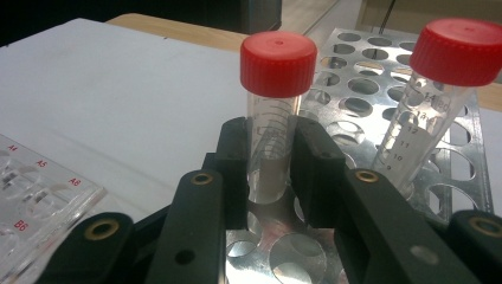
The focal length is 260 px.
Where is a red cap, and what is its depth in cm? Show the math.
Location: (277, 52)
Endpoints: (240, 61), (314, 67)
Size in pixels = sqrt((314 - 240)^2 + (67 - 61)^2) = 74 px
Real size ≈ 1.9 cm
Depth = focal length * real size / size in pixels = 260 * 1.9 / 74 = 6.7 cm
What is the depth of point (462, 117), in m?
0.138
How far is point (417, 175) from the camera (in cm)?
11.1
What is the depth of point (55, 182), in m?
0.117
